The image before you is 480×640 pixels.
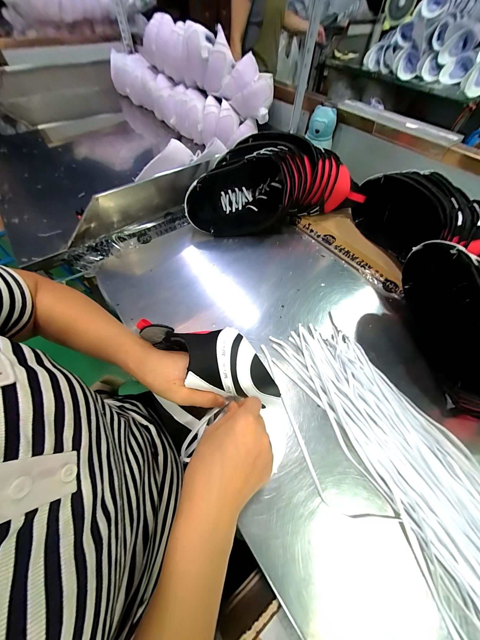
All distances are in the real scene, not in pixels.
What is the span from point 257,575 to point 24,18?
2.230 meters

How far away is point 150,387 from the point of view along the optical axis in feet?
0.859

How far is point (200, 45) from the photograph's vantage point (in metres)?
0.686

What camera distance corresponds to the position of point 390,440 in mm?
321

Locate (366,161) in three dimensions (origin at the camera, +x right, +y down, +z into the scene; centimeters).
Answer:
(36.8, -46.1, 65.3)

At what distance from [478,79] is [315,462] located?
2215 mm

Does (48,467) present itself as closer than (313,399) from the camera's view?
Yes

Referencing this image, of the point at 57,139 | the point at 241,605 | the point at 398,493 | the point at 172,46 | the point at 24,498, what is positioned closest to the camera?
the point at 24,498

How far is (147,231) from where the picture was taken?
1.956 ft

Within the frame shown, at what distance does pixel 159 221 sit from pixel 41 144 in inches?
50.35

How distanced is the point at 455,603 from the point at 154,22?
1627 millimetres

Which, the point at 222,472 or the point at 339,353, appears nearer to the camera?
the point at 222,472

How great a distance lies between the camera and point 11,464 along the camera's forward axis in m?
0.142

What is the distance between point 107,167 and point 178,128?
1.123m

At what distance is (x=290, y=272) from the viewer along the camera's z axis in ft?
1.720

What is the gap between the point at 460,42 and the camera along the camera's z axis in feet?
4.581

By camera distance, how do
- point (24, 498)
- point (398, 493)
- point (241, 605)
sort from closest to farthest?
point (24, 498) → point (398, 493) → point (241, 605)

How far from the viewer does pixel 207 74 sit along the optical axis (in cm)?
72.2

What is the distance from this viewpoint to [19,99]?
3.629 ft

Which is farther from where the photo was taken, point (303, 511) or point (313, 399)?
point (313, 399)

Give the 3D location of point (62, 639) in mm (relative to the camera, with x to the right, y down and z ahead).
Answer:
(-96, 172, 121)

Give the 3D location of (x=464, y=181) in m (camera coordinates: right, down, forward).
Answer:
(0.520, -0.319, 0.520)

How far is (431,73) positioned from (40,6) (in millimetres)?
2189
